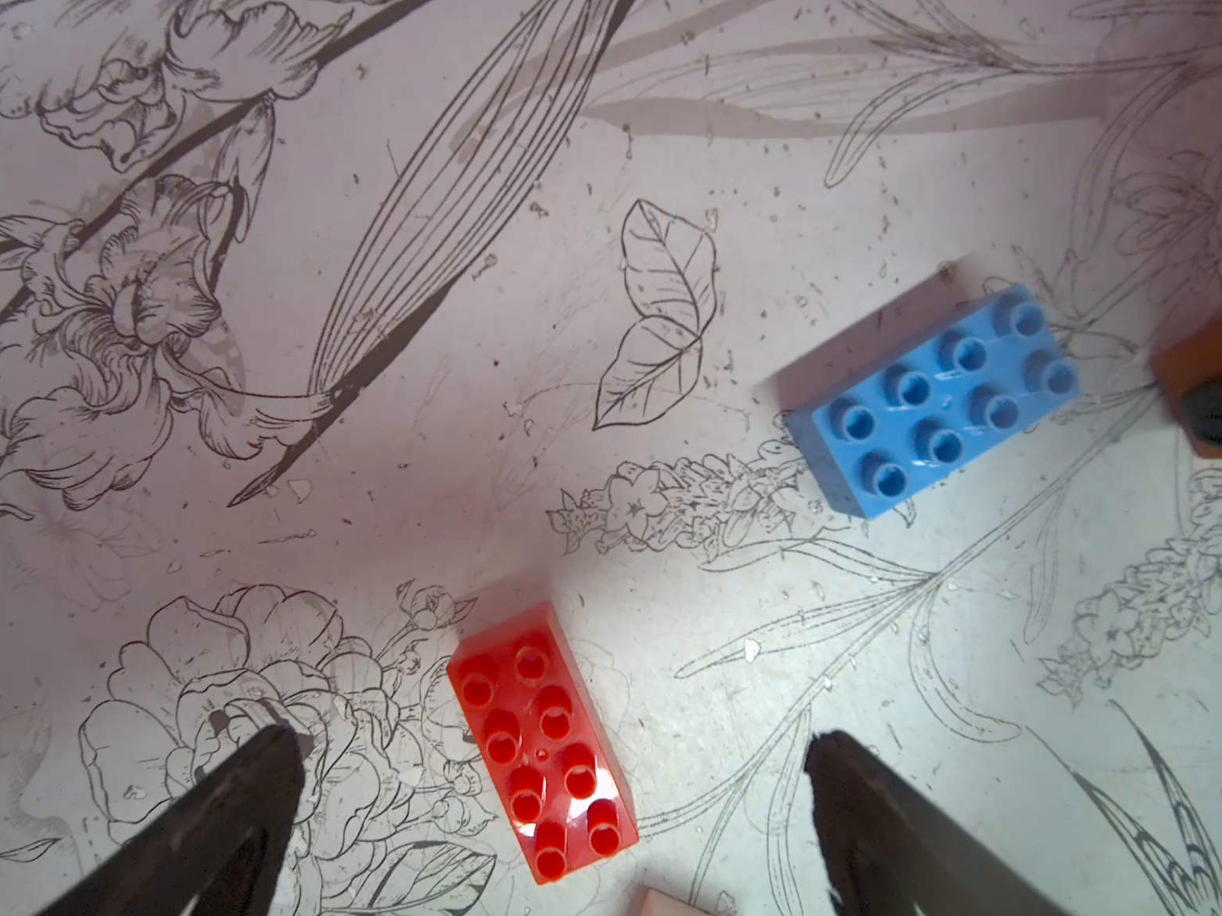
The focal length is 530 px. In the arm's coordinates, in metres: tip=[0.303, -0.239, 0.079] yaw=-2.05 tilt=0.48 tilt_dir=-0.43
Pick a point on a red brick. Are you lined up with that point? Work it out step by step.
Red brick: at (542, 744)
Going straight down, the gripper lands at: (564, 657)
Gap right in the picture ≈ -0.006 m
Gap up in the picture ≈ -0.022 m
Picture right, in the arm's axes = (cos(yaw), sin(yaw)) = (cos(-2.05), sin(-2.05)) = (-0.461, -0.887)
Picture up, in the arm's axes = (-sin(yaw), cos(yaw)) = (0.887, -0.461)
Move = gap right * picture right + gap up * picture up = -0.006 * (-0.461, -0.887) + (-0.022) * (0.887, -0.461) = (-0.017, 0.015) m
New position = tip + move = (0.303, -0.239) + (-0.017, 0.015) = (0.286, -0.224) m
Length of the move = sqrt((-0.017)^2 + 0.015^2) = 0.023 m
Lined up (within 0.02 m)? 0.023 >= 0.02, so no
